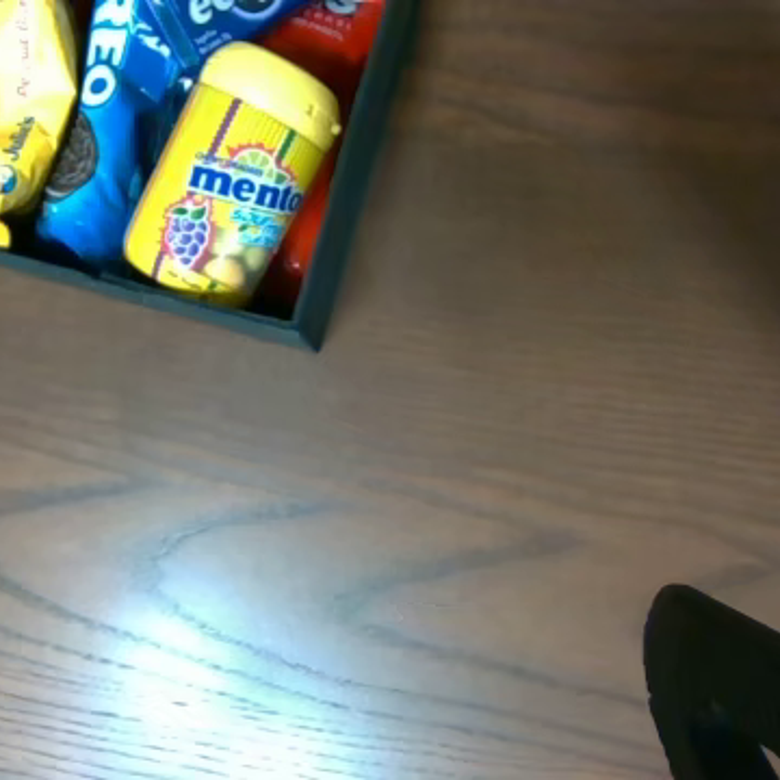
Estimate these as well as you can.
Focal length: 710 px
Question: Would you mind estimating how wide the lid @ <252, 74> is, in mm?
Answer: 20

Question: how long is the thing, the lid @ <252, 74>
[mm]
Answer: 51

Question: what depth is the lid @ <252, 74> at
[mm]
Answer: 249

